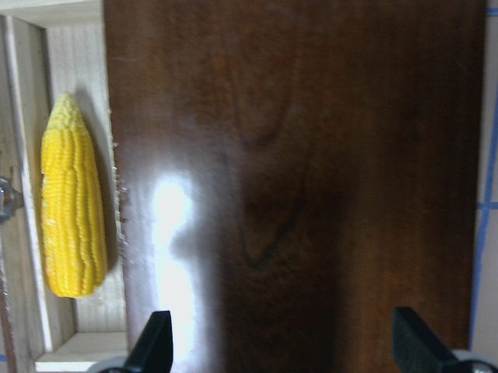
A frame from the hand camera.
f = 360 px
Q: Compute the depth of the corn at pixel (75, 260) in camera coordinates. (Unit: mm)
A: 322 mm
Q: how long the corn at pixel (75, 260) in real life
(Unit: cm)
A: 18.9 cm
